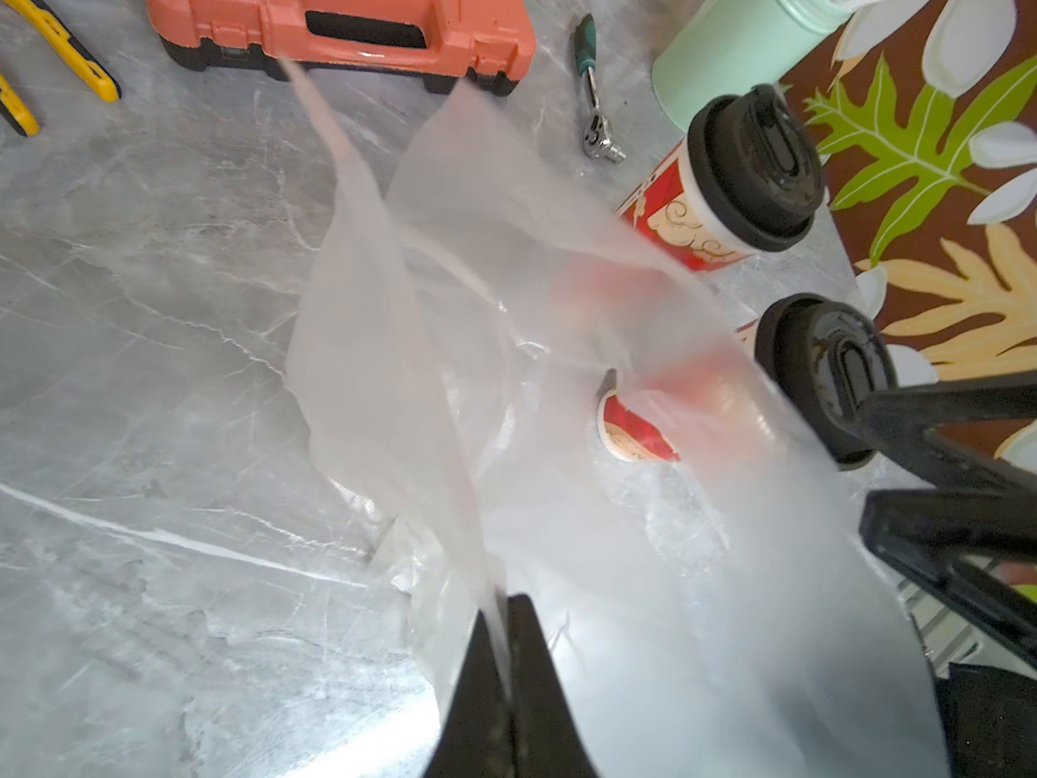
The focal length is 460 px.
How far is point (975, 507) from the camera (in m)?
0.094
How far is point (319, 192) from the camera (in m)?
0.333
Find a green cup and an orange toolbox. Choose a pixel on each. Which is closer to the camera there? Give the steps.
Green cup: pixel (763, 18), depth ≈ 40.3 cm
Orange toolbox: pixel (431, 18), depth ≈ 35.1 cm
Depths: 35.1 < 40.3
Answer: orange toolbox
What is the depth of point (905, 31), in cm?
54.8
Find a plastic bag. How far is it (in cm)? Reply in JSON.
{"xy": [704, 645], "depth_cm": 36.5}
